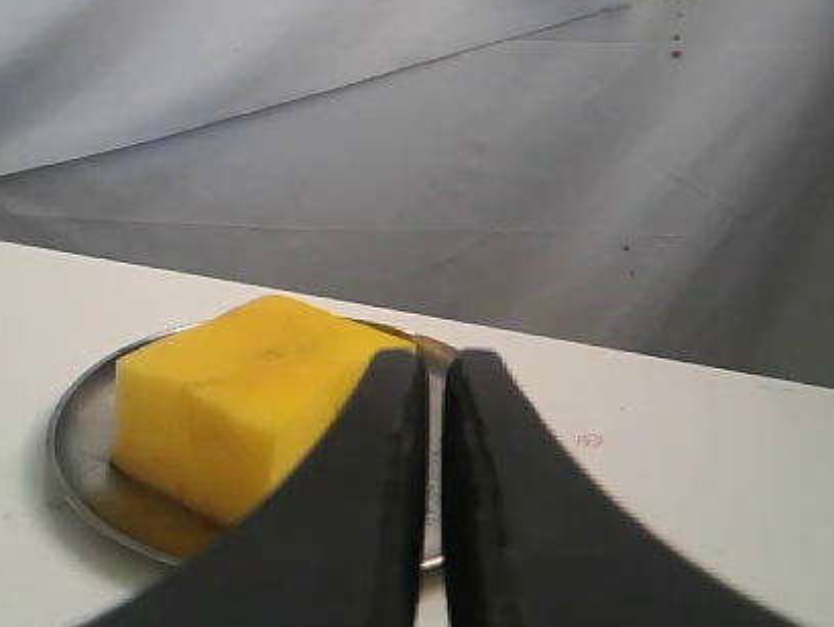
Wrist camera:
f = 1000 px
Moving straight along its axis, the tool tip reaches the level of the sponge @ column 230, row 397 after 0.303 meters.
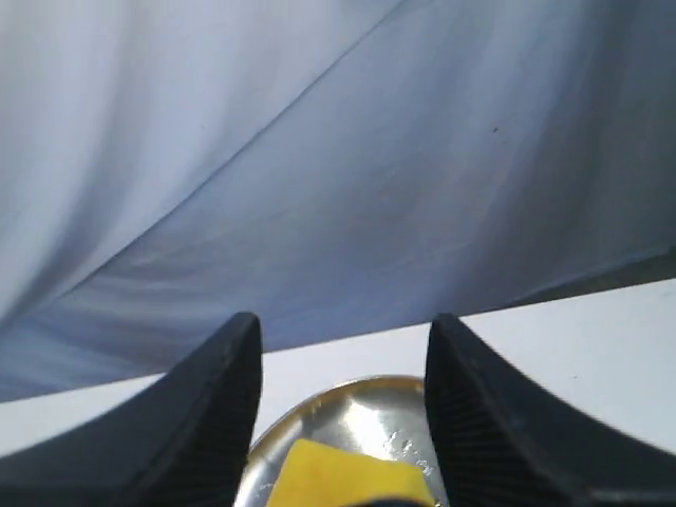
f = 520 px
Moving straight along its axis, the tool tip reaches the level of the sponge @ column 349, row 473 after 0.180 meters.
